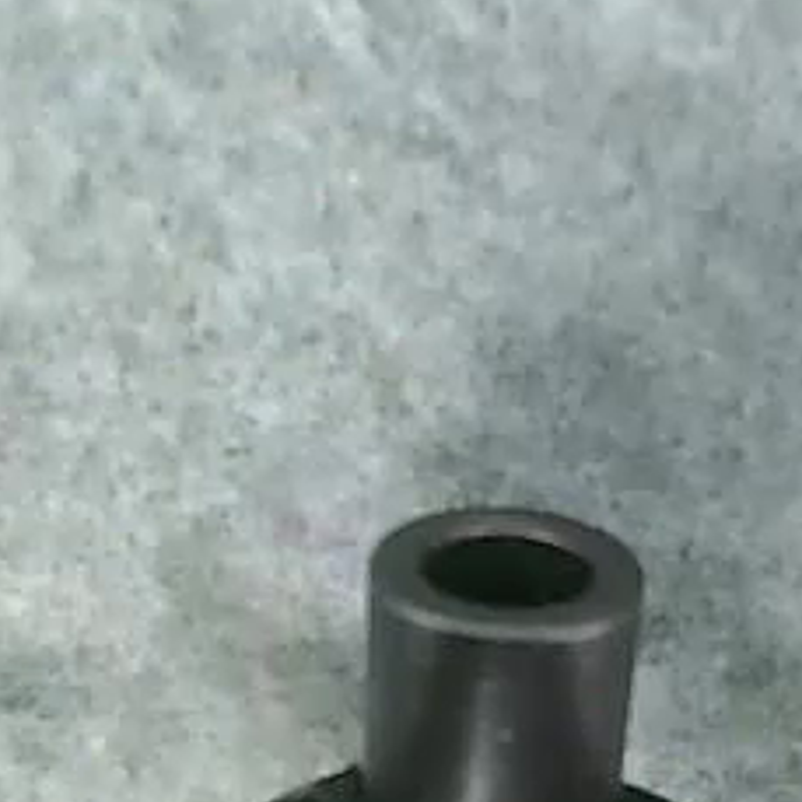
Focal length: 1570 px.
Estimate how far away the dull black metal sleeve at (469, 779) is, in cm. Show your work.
Actual size ≈ 1.8 cm
Endpoints: (366, 776), (622, 785)
Size in pixels = √((622 - 366)² + (785 - 776)²) = 256 px
Depth = focal length × actual size / size in pixels = 1570 × 1.8 / 256 = 11.0 cm
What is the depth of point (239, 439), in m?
0.132
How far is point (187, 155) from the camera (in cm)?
12.5
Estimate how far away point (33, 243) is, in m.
0.127
